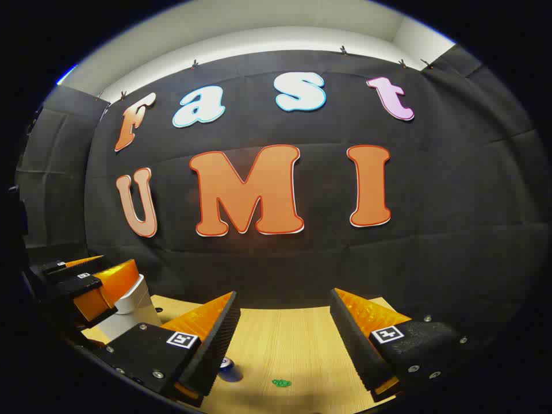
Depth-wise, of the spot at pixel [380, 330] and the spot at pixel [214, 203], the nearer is the spot at pixel [380, 330].
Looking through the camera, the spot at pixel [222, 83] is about 620 millimetres away.
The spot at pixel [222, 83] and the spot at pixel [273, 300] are 1084 millimetres apart.
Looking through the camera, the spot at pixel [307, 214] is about 605 millimetres away.
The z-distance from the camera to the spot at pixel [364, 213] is 594 millimetres.
